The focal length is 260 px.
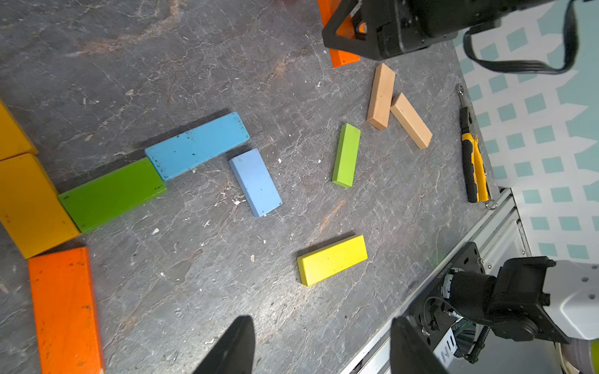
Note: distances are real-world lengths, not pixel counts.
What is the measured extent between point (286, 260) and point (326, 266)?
1.73 inches

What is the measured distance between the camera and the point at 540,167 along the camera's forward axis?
0.497 metres

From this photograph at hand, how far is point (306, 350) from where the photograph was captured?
0.282 meters

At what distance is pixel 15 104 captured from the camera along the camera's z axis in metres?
0.201

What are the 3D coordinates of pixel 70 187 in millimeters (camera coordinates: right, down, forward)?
(-170, 0, 209)

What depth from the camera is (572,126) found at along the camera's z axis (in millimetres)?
436

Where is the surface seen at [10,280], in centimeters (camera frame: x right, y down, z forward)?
(-19.0, 5.8, 19.0)

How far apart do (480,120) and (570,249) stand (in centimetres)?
31.2

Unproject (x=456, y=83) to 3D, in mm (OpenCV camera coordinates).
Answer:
(317, -195, 499)

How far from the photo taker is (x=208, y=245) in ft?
0.816

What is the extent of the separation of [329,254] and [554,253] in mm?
575

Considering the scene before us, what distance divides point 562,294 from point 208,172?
39.7 cm

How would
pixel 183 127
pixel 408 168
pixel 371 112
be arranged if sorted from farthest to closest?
pixel 408 168 → pixel 371 112 → pixel 183 127

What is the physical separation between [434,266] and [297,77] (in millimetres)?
334

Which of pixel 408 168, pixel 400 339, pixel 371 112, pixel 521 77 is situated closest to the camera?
pixel 400 339

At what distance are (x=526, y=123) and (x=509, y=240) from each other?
228 millimetres

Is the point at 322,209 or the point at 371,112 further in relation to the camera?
the point at 371,112

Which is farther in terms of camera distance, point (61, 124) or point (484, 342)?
point (484, 342)

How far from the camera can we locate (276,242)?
0.281m

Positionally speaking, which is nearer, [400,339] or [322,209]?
[400,339]

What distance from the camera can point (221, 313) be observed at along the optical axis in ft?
0.812

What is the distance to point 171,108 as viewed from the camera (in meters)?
0.248

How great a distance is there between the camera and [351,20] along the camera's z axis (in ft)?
0.773
